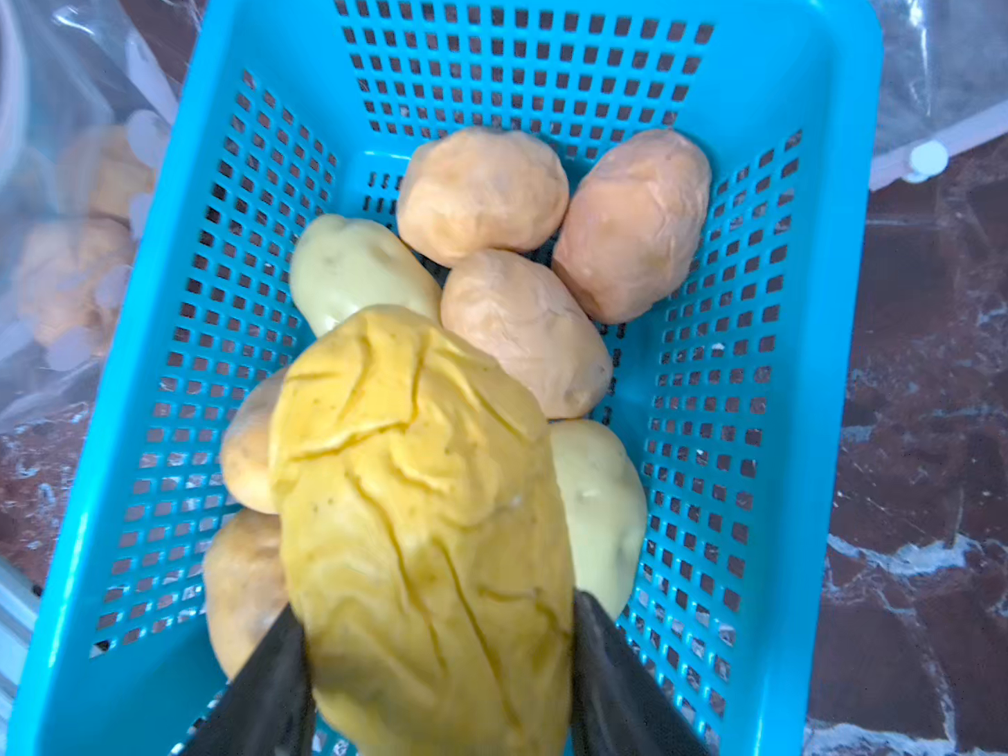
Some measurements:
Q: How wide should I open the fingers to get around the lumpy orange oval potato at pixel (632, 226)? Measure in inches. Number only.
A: 2.4
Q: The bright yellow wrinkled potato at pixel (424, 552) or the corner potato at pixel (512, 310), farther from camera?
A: corner potato
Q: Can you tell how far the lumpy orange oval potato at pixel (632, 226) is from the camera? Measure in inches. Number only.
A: 8.2
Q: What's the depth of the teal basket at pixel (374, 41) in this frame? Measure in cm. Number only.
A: 23.4
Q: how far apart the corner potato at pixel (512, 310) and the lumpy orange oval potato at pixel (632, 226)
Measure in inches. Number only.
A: 2.5
